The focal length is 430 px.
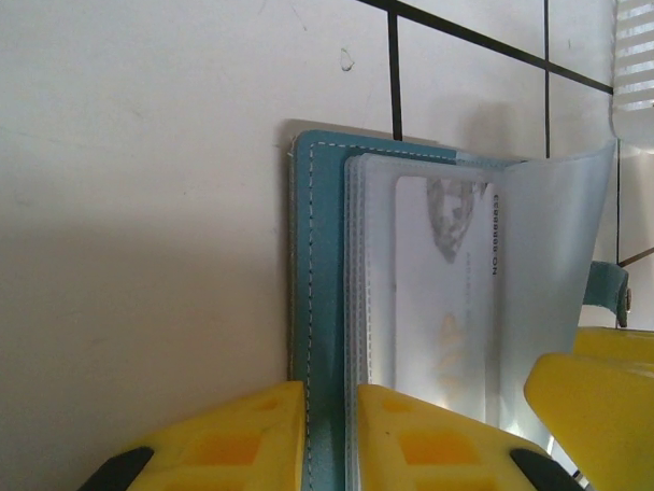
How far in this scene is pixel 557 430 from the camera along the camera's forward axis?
107 millimetres

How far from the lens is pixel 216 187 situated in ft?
0.271

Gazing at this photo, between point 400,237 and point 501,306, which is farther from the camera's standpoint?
point 501,306

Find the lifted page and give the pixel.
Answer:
(550, 257)

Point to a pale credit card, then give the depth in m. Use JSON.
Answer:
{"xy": [437, 299], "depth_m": 0.111}

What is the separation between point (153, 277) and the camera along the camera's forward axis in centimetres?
7.5

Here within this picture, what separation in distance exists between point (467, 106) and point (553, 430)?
9.9 centimetres

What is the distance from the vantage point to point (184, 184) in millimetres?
78

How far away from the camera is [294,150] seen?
90 mm

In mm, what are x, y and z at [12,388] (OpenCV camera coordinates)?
(-47, 21, 62)

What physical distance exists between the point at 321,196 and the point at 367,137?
0.065 feet

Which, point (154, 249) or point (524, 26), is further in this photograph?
point (524, 26)

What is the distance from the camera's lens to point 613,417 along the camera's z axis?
0.319 feet

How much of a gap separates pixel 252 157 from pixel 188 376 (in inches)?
1.77

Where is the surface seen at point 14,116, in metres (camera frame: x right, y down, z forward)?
(-0.046, -0.019, 0.061)

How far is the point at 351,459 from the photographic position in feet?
0.316

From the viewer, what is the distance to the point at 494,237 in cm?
12.9

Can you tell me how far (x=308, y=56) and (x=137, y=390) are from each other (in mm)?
77
